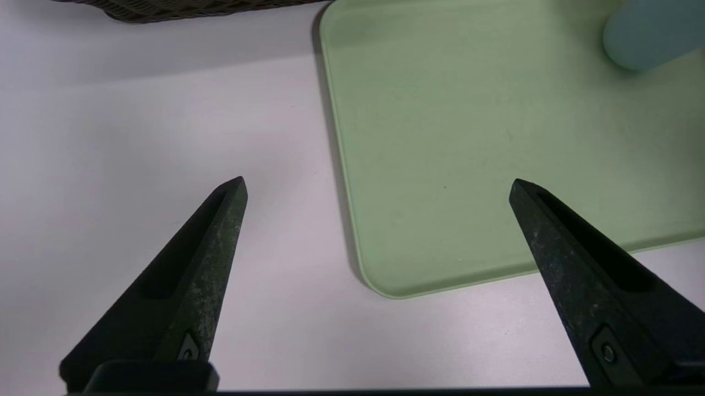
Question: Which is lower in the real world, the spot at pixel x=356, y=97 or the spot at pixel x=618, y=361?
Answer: spot at pixel x=356, y=97

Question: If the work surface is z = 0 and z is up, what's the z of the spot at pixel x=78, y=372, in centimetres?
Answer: 24.1

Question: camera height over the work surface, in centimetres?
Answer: 30.9

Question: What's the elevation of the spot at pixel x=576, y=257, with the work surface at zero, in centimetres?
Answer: 22.7

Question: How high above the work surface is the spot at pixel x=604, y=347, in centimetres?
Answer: 23.3

